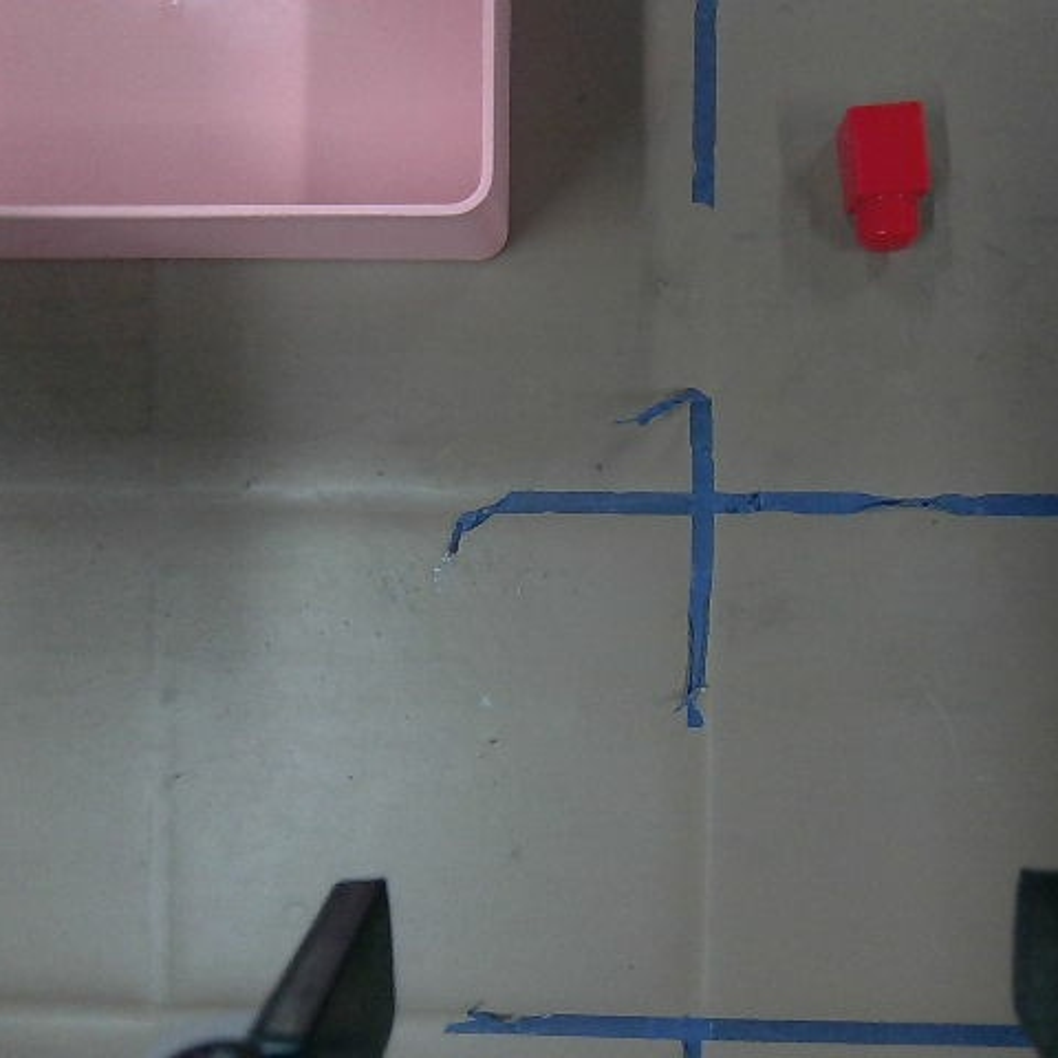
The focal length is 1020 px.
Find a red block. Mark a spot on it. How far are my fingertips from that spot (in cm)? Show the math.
Where the fingertips would meet: at (699, 905), depth ≈ 16.0 cm
Red block: at (884, 175), depth ≈ 42.9 cm
Ahead = object depth - fingertip depth = 42.9 - 16.0 = 26.9 cm
Right of the fingertips ≈ 9.6 cm
Down from the fingertips ≈ -20.6 cm
Straight-line distance = √(ahead² + right² + down²) = √(26.9² + 9.6² + (-20.6)²) = 35.2 cm
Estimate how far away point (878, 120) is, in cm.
42.9
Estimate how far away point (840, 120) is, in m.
0.460
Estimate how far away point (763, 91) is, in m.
0.461
